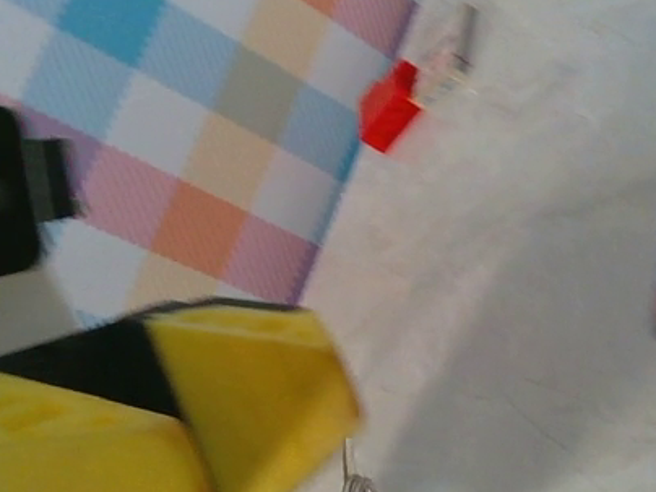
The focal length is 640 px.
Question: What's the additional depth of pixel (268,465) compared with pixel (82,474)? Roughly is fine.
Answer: Around 0.04 m

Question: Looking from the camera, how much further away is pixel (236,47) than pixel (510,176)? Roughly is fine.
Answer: Around 0.31 m

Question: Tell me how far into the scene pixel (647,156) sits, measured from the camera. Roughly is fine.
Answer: Around 0.35 m

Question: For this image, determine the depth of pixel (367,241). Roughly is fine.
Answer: Around 0.62 m

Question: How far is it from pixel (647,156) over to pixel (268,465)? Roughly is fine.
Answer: Around 0.30 m

